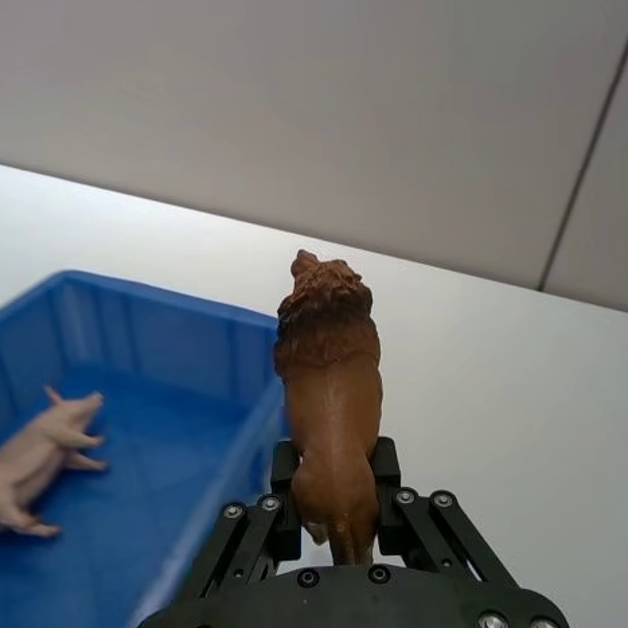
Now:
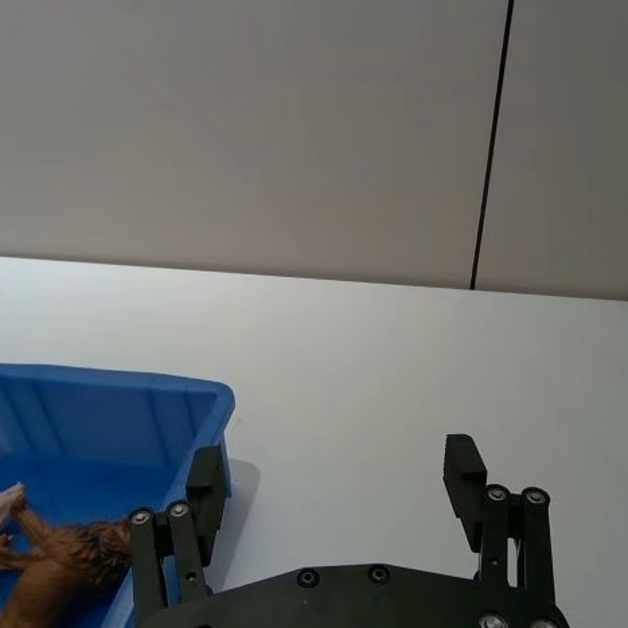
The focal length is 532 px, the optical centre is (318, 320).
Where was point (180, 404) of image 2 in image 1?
[260, 341]
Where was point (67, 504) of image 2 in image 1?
[137, 418]
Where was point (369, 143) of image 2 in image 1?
[468, 122]
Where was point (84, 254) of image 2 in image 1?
[162, 192]
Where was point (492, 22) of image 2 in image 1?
[624, 14]
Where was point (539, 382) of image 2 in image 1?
[603, 386]
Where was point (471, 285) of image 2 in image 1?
[540, 284]
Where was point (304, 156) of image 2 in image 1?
[400, 126]
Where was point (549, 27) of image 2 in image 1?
out of view
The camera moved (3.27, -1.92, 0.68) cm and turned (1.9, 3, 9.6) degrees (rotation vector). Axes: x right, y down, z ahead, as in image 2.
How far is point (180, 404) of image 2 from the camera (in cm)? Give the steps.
Same point in image 1: (260, 341)
Lens distortion: small
Without the rotation = (260, 341) rotated by (-1.9, -3, -9.6) degrees = (237, 371)
Parallax in x = 237 - 180 = 57 px
Pixels from centre = 237 - 318 = -81 px
Depth = (focal length · move right - pixels from centre · move ahead) / parallax = (532 · 3.27 - (-81) · 0.68) / 57 = (1739.64 - (-55.08)) / 57 = 1794.72 / 57 = 31.5 cm
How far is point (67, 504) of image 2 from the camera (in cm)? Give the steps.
Same point in image 1: (137, 418)
Lens distortion: small
Without the rotation = (137, 418) rotated by (-1.9, -3, -9.6) degrees = (125, 470)
Parallax in x = 125 - 67 = 58 px
Pixels from centre = 125 - 318 = -193 px
Depth = (focal length · move right - pixels from centre · move ahead) / parallax = (532 · 3.27 - (-193) · 0.68) / 58 = (1739.64 - (-131.24)) / 58 = 1870.88 / 58 = 32.3 cm
